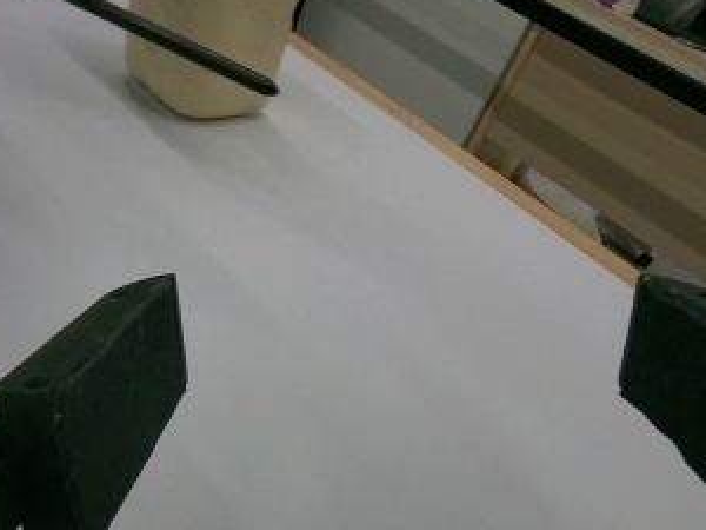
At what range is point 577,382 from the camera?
27.5cm

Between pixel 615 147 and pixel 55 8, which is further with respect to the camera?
pixel 615 147

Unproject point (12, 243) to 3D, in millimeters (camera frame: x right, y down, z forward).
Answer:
(-139, -9, 208)

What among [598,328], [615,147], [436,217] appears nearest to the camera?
[598,328]

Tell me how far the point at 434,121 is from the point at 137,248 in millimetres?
1454

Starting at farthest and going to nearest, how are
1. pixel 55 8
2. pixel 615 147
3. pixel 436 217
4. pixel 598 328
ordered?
pixel 615 147
pixel 55 8
pixel 436 217
pixel 598 328

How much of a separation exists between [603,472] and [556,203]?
182.0 cm

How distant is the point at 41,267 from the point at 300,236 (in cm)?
12.6

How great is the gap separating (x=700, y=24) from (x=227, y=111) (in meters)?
1.75

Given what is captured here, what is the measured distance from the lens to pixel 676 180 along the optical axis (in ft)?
4.13

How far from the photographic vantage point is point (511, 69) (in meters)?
1.41

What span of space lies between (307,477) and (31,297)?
0.401 ft

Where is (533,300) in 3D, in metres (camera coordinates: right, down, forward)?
(0.114, 0.022, 0.323)

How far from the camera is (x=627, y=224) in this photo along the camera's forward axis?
136.7 cm

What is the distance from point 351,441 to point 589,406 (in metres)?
0.14

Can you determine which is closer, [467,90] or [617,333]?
[617,333]

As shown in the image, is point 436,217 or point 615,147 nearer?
point 436,217

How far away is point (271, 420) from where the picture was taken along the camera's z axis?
0.622ft

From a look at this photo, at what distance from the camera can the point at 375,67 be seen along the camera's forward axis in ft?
5.36

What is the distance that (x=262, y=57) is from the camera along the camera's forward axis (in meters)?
0.34

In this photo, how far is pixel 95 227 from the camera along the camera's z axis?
0.23m

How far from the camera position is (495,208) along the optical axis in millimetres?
408

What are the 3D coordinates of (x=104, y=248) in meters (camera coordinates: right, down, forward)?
(-0.109, -0.007, 0.224)
